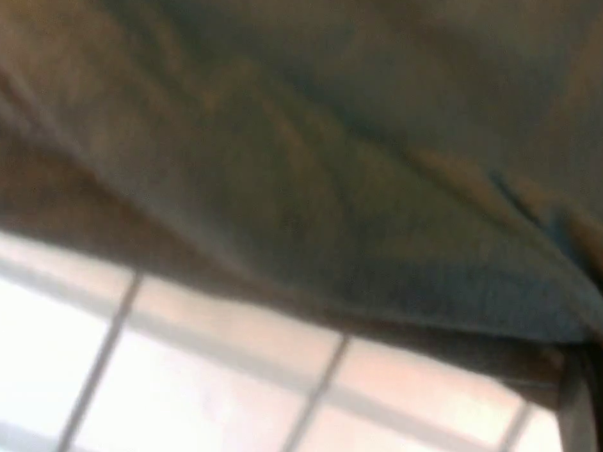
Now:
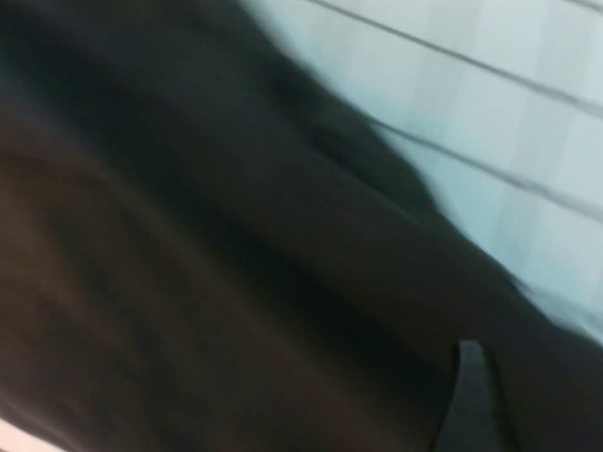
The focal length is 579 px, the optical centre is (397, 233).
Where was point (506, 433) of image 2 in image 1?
on the gripper
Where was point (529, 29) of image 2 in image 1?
out of view
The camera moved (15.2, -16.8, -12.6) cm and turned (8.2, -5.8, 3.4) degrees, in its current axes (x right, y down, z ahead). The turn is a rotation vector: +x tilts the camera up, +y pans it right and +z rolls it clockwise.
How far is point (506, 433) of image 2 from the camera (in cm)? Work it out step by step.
In image 1: it moves with the camera, so can't triangulate
Depth by eye ≈ 8.4 cm
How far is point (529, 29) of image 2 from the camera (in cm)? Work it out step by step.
In image 1: out of view, so can't triangulate
Depth by eye ≈ 24.9 cm
